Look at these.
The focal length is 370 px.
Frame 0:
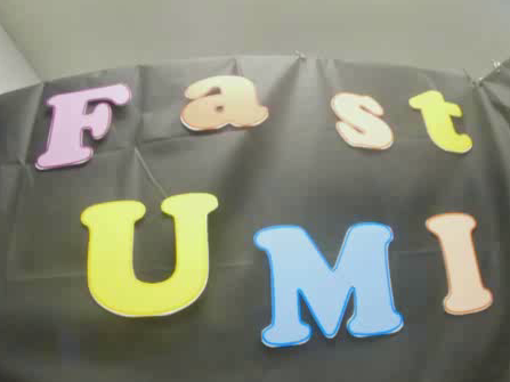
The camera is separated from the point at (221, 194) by 98.3 cm.
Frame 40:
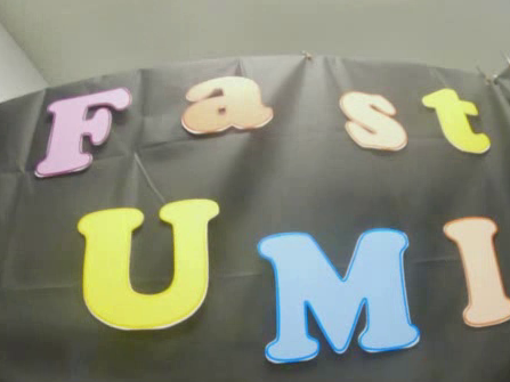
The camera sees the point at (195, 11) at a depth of 200.8 cm.
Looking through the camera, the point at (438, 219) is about 92.4 cm away.
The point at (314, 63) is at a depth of 124.9 cm.
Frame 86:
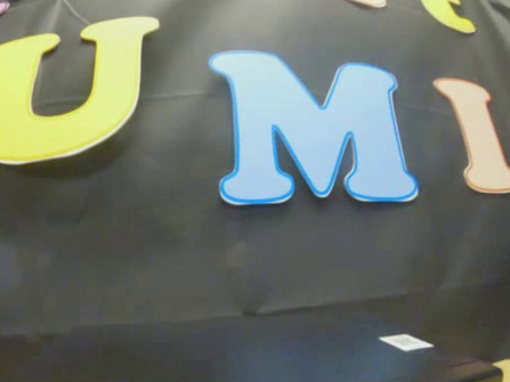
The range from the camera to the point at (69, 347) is 27.0 cm.
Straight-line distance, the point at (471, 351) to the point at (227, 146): 66.1 cm.
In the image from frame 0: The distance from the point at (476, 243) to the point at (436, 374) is 46.6 cm.
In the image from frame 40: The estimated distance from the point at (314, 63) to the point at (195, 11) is 120.6 cm.
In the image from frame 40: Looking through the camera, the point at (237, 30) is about 215.5 cm away.
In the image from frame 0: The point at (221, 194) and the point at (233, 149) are 17.1 cm apart.
